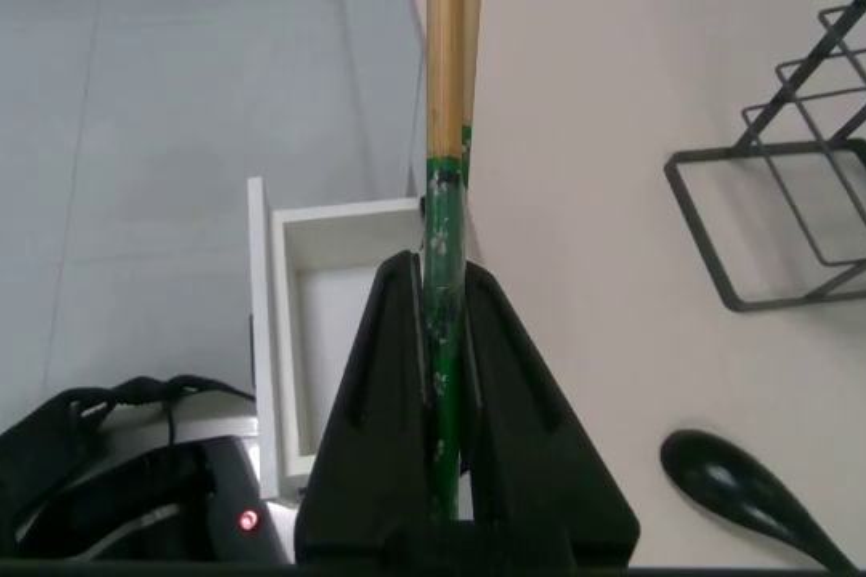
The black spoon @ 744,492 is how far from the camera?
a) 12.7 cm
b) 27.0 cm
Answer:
b
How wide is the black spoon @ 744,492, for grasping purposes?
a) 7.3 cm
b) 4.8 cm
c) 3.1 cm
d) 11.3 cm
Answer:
c
